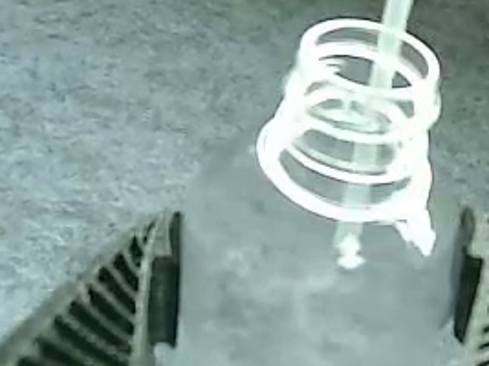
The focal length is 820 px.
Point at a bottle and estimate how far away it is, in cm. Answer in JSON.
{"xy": [317, 229], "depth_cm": 10.6}
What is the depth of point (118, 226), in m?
0.264
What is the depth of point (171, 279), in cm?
11.2
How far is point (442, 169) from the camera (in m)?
0.318
